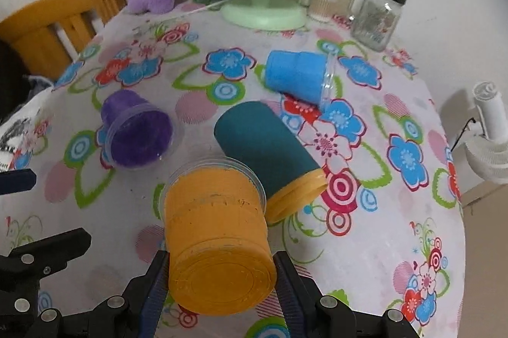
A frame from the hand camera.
the depth move for the green fan to reach the blue cup @ (x=303, y=75), relative to the camera, is closer
direction to move the orange cup @ (x=222, y=270) to reach the blue cup @ (x=303, y=75), left or right: right
Judged by distance to the camera, the purple cup @ (x=140, y=131) versus the green fan is closer.
The position of the green fan @ (x=250, y=9), relative to the orange cup @ (x=222, y=270) in the camera's left/right, up/down and forward/back directions, is 54 mm to the right, 390 mm up and 234 mm forward.
The horizontal direction the purple cup @ (x=140, y=131) must move in the image to reach the blue cup @ (x=303, y=75) is right.
Looking at the image, the orange cup @ (x=222, y=270) is positioned relative to the blue cup @ (x=303, y=75) in this vertical direction: down.
Vertical direction in the photo, the purple cup @ (x=140, y=131) to the blue cup @ (x=303, y=75): up.
